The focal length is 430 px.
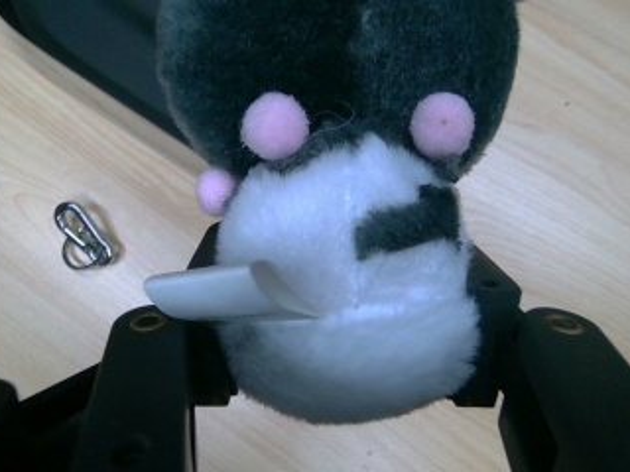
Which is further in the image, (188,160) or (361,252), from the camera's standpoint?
(188,160)

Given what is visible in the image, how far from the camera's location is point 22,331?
275 mm

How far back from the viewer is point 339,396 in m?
0.063

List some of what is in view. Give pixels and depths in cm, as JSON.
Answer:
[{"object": "plush toy", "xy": [341, 225], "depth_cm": 5.8}]

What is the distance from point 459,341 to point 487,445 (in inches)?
9.79

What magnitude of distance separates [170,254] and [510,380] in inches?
9.52

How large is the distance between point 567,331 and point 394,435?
22.8cm

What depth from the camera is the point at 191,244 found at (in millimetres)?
277

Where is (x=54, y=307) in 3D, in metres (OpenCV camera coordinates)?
(-0.174, 0.048, 0.275)

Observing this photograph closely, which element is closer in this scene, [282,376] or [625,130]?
[282,376]

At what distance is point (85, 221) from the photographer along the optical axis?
0.265 meters

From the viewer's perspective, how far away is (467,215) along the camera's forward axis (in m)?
0.277

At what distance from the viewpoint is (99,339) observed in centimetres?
27.4

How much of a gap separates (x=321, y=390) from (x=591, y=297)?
27.4cm

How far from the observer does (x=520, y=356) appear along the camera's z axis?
0.068 m

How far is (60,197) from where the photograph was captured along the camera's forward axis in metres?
0.279

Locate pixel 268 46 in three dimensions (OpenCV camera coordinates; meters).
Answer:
(-0.007, -0.027, 0.060)
